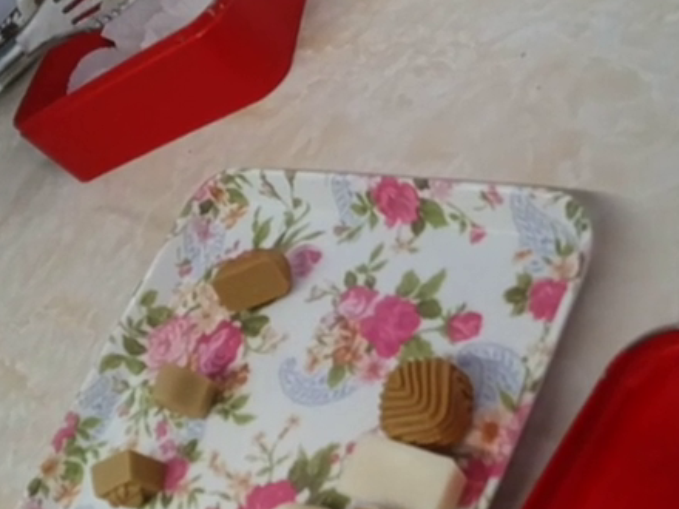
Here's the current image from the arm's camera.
**Question:** Taking the camera as the origin, where is the tan square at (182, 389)? Express it as x, y, z in metres along x right, y down, z forward.
**Answer:** -0.062, 0.041, 0.299

